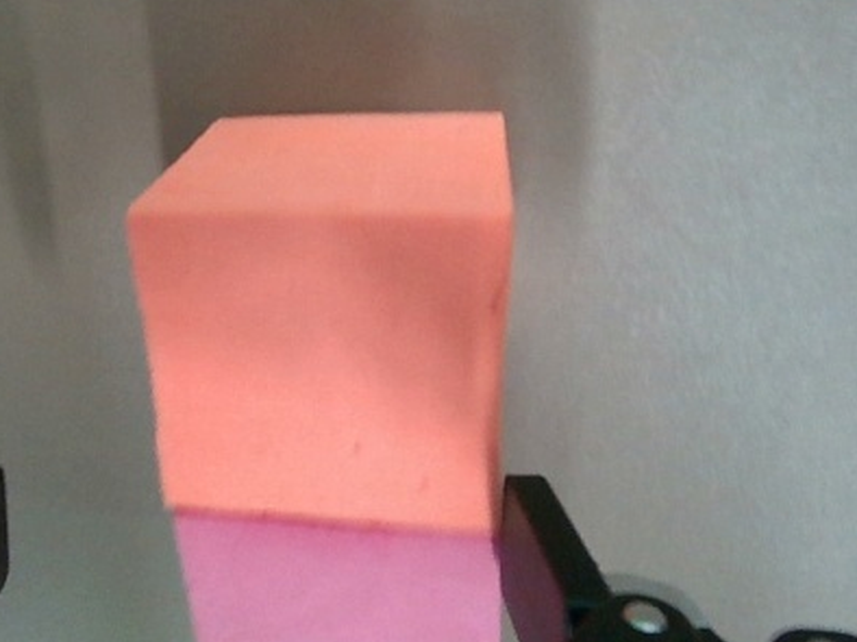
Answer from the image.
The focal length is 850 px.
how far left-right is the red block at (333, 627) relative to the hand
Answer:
right 1.5 centimeters
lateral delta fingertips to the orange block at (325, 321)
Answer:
right 1.3 centimeters
